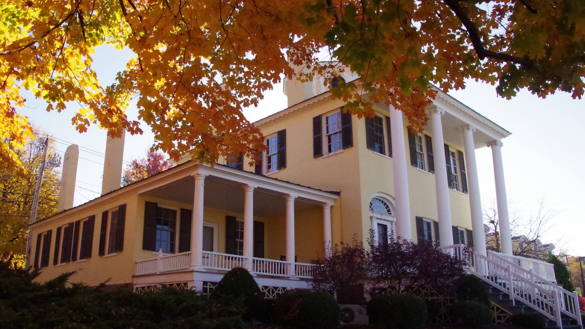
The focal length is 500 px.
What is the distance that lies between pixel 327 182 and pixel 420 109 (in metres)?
11.2

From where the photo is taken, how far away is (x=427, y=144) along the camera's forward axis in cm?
2292

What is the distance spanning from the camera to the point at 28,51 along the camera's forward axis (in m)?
9.09

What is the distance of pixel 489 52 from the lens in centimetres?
625

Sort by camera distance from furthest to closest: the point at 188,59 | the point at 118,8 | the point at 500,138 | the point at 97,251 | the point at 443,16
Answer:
the point at 500,138, the point at 97,251, the point at 118,8, the point at 188,59, the point at 443,16

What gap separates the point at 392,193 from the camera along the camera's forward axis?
807 inches

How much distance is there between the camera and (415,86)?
8463 mm

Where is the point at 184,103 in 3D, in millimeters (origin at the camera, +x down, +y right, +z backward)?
(-1078, -1926, -8830)

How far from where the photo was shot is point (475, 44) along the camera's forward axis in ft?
20.8

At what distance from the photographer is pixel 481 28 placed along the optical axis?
24.7 feet

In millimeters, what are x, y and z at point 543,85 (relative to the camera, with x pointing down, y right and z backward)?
(-1047, 3310, -6560)

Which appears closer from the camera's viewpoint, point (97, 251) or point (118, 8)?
point (118, 8)

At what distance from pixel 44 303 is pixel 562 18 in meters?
10.0

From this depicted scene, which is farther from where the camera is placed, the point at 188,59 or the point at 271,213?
the point at 271,213

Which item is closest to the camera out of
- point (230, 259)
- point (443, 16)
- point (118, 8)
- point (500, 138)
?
point (443, 16)

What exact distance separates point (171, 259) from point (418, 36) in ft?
39.6

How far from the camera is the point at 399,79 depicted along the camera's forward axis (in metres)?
5.63

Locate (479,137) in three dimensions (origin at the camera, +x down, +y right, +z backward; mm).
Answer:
(-1345, 9183, -24425)

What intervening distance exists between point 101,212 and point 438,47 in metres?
16.8

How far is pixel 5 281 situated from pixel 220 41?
6.88 metres

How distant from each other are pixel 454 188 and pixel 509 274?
10.0 meters

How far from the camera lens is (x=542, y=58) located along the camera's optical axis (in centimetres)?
625

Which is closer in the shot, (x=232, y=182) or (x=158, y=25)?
(x=158, y=25)
